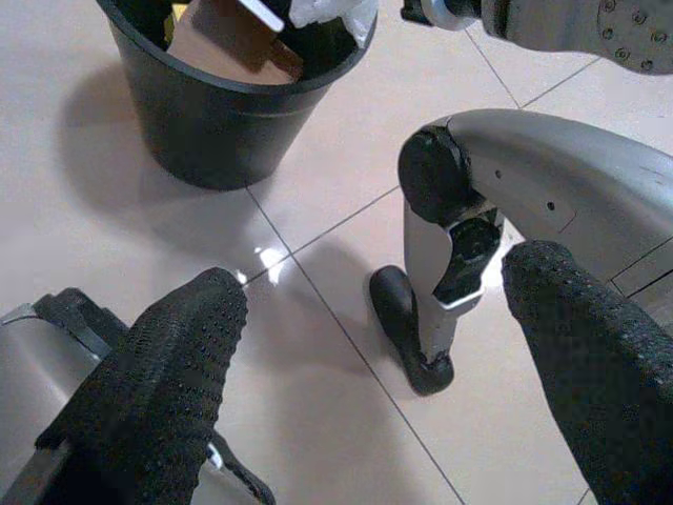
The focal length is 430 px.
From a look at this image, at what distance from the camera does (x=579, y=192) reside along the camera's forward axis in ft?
0.750

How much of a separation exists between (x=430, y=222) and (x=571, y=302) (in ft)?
0.977

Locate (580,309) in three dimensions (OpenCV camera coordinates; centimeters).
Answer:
(4.3, 0.9, 7.5)

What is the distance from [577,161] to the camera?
0.230 meters

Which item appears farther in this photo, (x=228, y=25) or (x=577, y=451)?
(x=228, y=25)

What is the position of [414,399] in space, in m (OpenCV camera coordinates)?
(0.110, 0.207, 0.617)

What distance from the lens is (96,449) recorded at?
5.7 centimetres

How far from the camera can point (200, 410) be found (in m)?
0.075

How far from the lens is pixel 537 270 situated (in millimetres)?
92

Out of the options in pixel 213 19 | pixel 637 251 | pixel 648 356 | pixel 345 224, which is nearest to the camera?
pixel 648 356

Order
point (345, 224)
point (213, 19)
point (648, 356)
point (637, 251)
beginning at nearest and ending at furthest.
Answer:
point (648, 356) → point (637, 251) → point (213, 19) → point (345, 224)

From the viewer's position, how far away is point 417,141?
334 millimetres

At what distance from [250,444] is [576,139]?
0.484m

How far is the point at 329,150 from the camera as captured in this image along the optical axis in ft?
2.217

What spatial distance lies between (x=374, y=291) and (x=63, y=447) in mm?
589

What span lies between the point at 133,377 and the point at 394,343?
0.581 metres

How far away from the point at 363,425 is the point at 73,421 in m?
0.570

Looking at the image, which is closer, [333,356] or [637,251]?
[637,251]

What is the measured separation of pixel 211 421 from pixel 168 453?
0.050ft

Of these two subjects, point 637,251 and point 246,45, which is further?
point 246,45

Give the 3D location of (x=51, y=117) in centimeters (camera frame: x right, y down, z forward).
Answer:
(-37.2, -18.1, 54.6)

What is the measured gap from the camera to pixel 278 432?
54.6 cm

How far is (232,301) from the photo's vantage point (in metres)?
0.099
